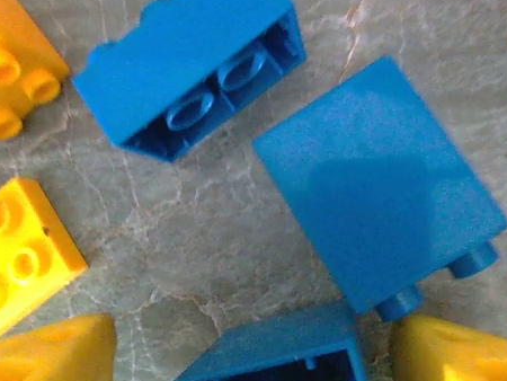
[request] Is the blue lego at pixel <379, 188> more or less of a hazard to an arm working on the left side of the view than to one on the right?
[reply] Less.
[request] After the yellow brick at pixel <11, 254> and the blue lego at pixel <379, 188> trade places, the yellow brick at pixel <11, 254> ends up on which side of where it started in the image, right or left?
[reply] Right.
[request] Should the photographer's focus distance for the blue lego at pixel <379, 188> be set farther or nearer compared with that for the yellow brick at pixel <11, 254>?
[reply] Nearer.
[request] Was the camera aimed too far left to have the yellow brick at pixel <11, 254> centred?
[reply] No.
